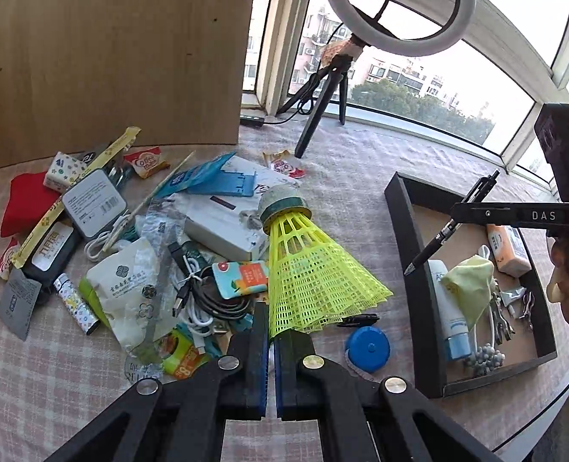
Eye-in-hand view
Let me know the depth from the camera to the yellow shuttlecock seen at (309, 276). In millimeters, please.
113
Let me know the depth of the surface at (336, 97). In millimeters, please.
541
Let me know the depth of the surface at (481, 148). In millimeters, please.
683
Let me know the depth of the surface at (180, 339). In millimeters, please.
214
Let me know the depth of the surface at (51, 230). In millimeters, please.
237
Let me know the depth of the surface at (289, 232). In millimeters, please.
137
